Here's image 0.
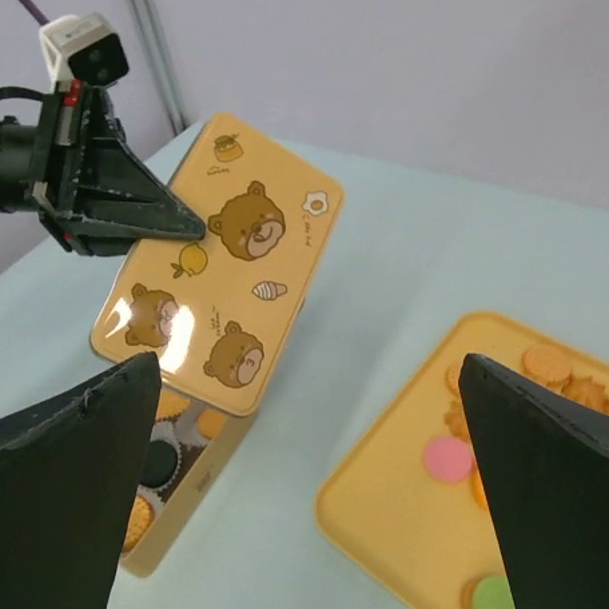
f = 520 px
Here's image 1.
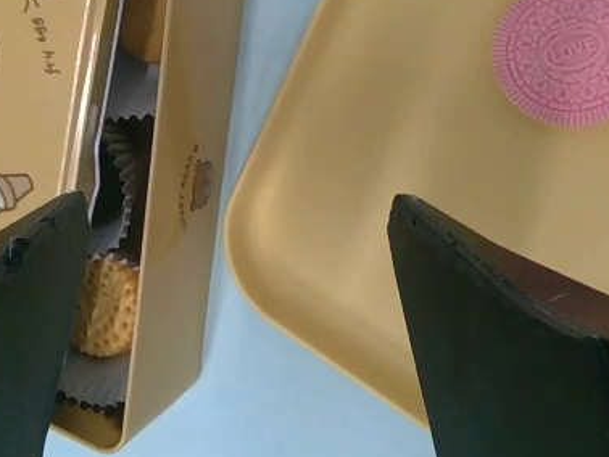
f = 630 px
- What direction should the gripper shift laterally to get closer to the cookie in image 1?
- left
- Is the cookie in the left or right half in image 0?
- right
